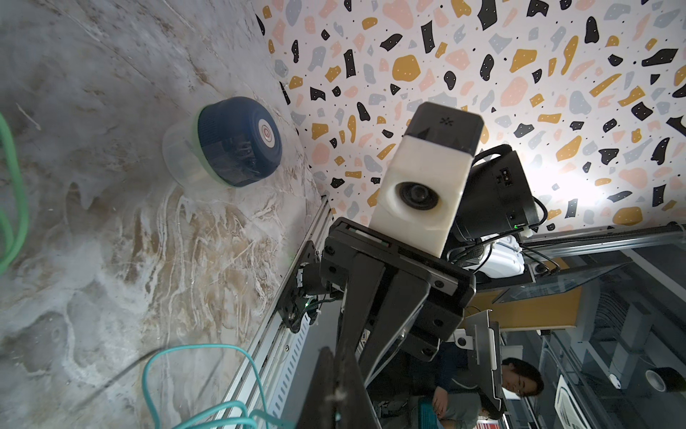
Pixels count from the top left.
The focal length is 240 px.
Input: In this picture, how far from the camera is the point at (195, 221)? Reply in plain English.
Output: Approximately 295 mm.
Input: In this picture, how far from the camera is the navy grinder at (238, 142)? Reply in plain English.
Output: Approximately 240 mm.
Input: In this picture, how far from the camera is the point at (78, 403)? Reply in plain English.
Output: Approximately 175 mm.
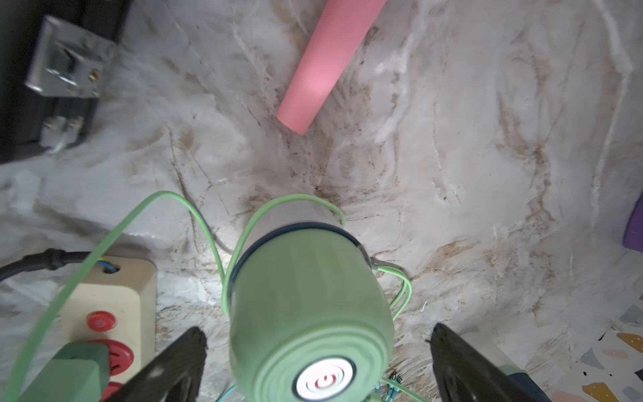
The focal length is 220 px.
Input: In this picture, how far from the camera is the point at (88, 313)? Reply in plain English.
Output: Approximately 152 mm.
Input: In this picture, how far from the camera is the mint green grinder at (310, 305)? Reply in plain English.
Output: Approximately 90 mm.
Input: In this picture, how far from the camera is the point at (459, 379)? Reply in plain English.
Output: Approximately 75 mm.
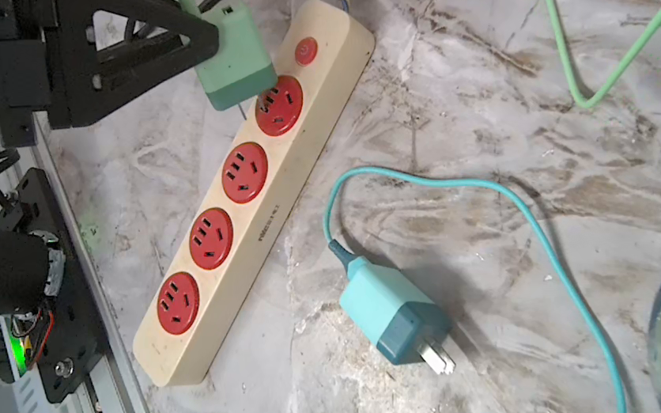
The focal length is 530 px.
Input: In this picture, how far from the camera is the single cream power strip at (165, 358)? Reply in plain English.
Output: Approximately 352 mm.
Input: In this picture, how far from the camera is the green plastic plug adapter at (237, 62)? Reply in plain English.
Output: Approximately 301 mm.
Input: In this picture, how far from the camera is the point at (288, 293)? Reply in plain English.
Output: Approximately 340 mm.
